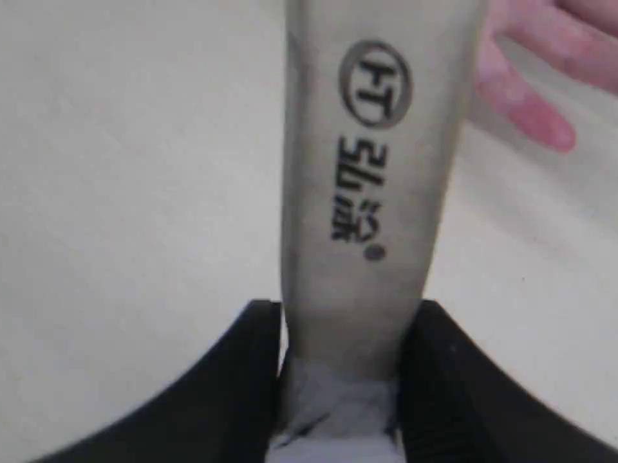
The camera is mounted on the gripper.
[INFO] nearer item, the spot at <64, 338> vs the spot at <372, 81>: The spot at <372, 81>.
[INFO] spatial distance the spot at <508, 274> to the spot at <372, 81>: 8.8 inches.
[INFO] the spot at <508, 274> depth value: 10.8 inches.
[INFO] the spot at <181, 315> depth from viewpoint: 11.0 inches.
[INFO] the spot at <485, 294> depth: 10.7 inches.
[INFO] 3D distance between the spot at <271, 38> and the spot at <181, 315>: 6.2 inches.
